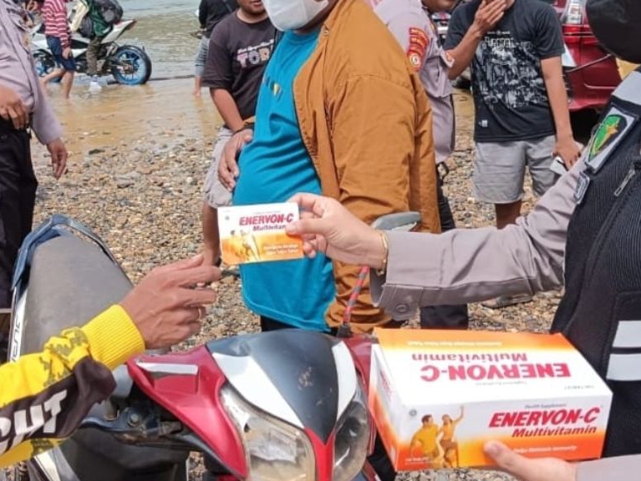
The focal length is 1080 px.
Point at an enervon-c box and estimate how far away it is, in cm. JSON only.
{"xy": [483, 398], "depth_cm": 130.5}
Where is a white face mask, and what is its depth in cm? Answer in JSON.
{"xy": [293, 0], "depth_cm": 207.6}
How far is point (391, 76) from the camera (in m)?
1.89
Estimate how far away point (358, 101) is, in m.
1.87
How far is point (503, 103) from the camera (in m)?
3.25
